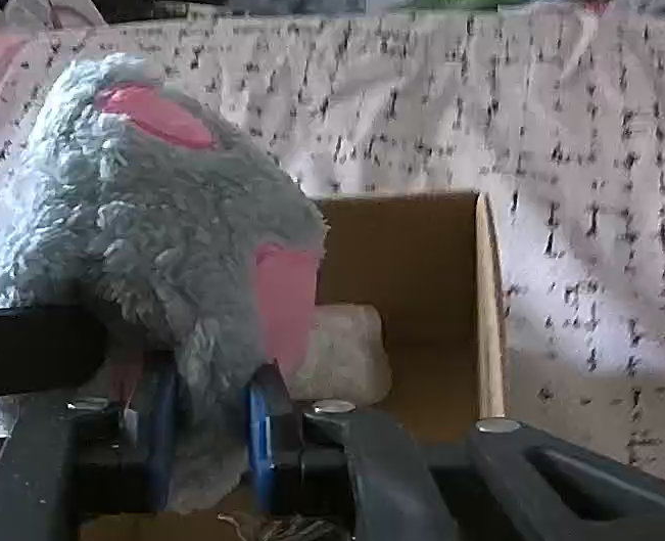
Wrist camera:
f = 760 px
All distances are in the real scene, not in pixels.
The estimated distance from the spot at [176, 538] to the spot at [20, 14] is 0.917 meters.
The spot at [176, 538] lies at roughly 0.312 meters from the camera.
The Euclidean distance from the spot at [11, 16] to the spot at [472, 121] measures 0.802 meters.
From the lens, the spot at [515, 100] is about 0.472 meters away.
